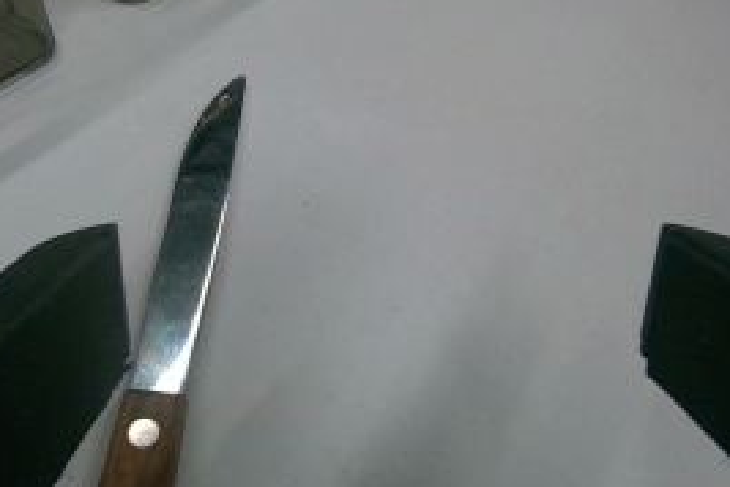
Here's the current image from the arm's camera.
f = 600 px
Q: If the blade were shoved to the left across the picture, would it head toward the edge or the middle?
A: The edge
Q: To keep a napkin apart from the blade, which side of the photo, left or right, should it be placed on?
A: Right
